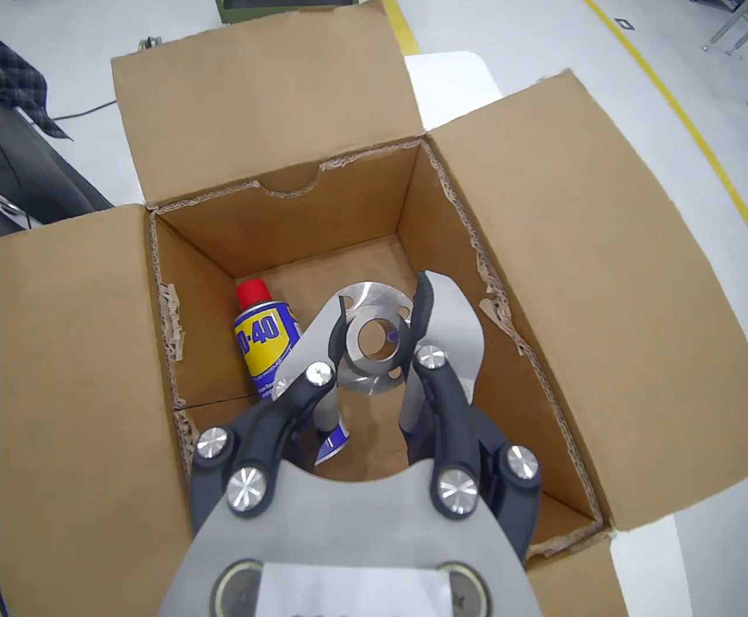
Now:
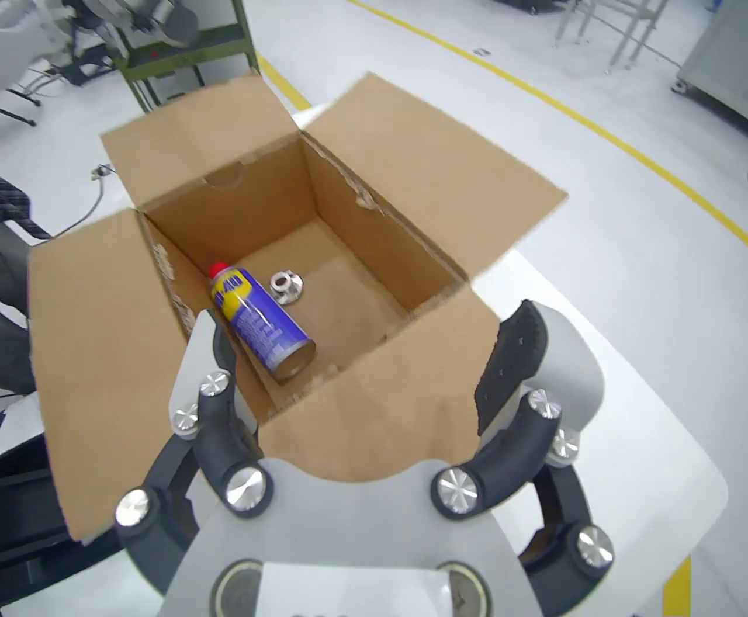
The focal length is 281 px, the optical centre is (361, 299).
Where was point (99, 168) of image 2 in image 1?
[148, 40]
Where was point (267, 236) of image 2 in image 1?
[323, 247]
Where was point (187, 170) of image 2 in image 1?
[233, 159]
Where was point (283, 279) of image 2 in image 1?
hidden
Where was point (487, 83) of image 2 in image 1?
[619, 63]
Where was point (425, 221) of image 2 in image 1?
[585, 408]
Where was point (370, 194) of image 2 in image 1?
[509, 307]
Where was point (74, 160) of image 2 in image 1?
[123, 22]
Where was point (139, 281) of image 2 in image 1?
[128, 367]
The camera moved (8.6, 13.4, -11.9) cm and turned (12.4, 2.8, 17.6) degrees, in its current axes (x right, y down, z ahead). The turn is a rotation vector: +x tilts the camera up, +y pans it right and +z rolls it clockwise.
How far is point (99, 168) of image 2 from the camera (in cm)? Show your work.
In image 1: (148, 40)
Lens distortion: too large to triangulate
Depth ≈ 152.9 cm
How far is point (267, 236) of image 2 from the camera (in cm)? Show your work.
In image 1: (323, 247)
Lens distortion: small
Corrected for the turn = (323, 247) rotated by (-12.4, -2.8, -17.6) degrees = (305, 323)
Shift in y = 323 - 236 = 87 px
Pixels from centre = 323 - 299 = 24 px
Depth = (focal length * move down - pixels from centre * move ahead) / shift = (281 * 13.4 - 24 * (-11.9)) / 87 = (3765.4 - (-285.6)) / 87 = 4051 / 87 = 46.6 cm
